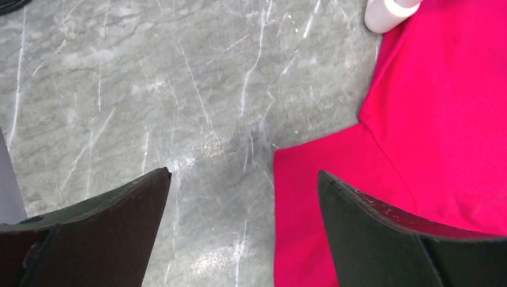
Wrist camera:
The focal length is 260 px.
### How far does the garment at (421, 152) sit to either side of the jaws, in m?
right: 0.176 meters

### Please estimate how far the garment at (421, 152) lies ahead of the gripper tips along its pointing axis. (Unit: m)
0.078 meters

